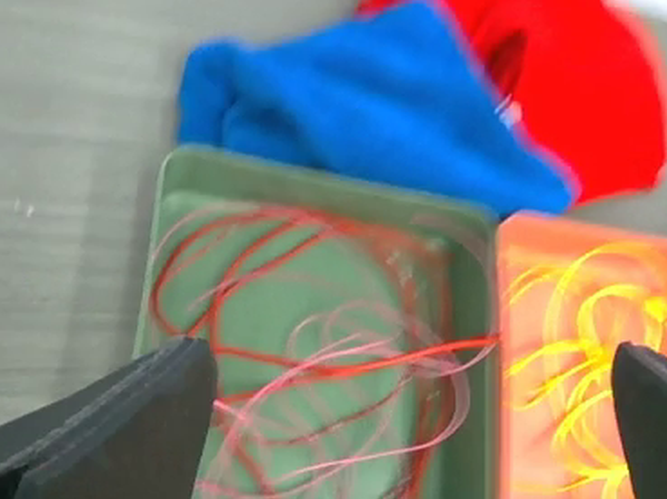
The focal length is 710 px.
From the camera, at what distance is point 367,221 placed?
42.5cm

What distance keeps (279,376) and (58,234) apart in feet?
0.443

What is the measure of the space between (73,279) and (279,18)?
203mm

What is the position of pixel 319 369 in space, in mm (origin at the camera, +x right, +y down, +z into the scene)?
(-7, 68, 403)

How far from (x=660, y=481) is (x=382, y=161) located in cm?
29.5

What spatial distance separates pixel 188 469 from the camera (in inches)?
5.42

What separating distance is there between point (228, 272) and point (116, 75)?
0.127 meters

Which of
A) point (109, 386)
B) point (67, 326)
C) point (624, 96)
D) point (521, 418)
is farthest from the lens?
point (624, 96)

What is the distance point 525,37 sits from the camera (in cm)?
41.2

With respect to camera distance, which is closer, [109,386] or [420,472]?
[109,386]

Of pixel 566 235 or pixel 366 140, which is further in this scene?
pixel 566 235

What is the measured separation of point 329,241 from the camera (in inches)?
16.79

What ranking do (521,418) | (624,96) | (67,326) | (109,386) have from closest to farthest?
(109,386)
(67,326)
(521,418)
(624,96)

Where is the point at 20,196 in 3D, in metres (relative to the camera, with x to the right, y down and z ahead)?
(-0.157, -0.027, 0.383)

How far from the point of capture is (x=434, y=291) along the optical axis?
438mm

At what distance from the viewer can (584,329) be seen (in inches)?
18.14

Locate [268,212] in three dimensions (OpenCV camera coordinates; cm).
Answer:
(-3.6, -2.1, 41.5)

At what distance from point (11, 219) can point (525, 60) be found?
11.56 inches

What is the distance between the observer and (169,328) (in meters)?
0.385

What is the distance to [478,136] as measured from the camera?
0.417 meters

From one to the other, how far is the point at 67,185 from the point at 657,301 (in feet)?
1.262

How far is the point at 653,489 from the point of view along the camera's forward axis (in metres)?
0.117
